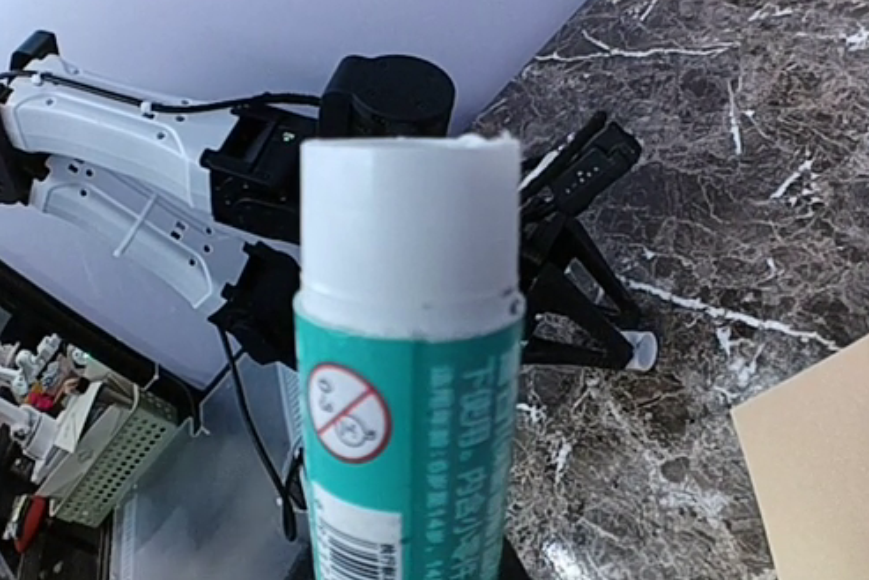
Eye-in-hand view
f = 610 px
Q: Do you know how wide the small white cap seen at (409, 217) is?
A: 0.8 inches.
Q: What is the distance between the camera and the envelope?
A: 8.4 inches.
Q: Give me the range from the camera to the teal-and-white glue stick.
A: 2.0 inches.
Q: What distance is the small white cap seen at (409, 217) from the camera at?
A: 2.0 inches.
